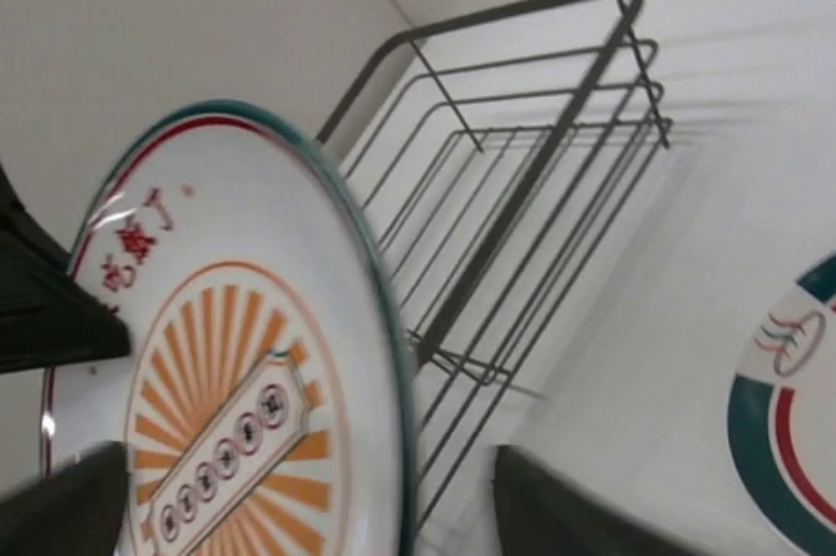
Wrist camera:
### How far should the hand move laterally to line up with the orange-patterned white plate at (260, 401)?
Left by 1.6 centimeters

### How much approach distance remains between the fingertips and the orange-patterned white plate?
4.2 centimeters

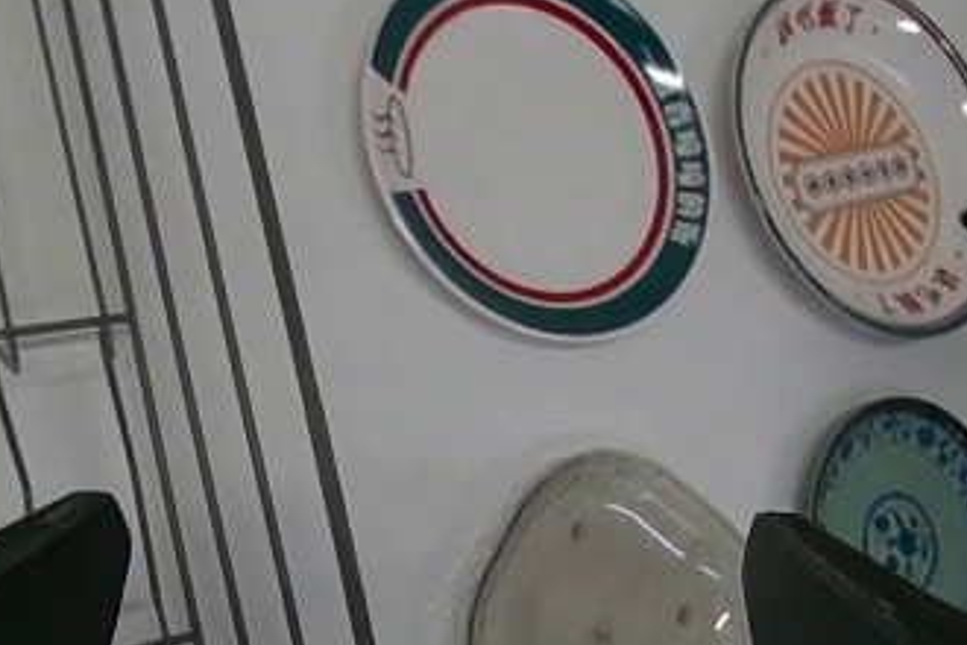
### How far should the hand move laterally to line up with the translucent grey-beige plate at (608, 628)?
Right by 6.1 centimeters

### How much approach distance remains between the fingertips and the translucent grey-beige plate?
15.2 centimeters

